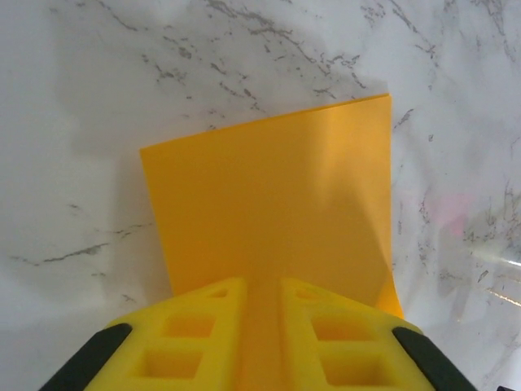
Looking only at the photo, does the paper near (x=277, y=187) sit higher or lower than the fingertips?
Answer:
higher
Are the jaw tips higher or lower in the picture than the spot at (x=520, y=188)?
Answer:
lower
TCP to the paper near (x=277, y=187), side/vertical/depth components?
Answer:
right by 0.2 inches, up by 1.0 inches and forward by 0.7 inches
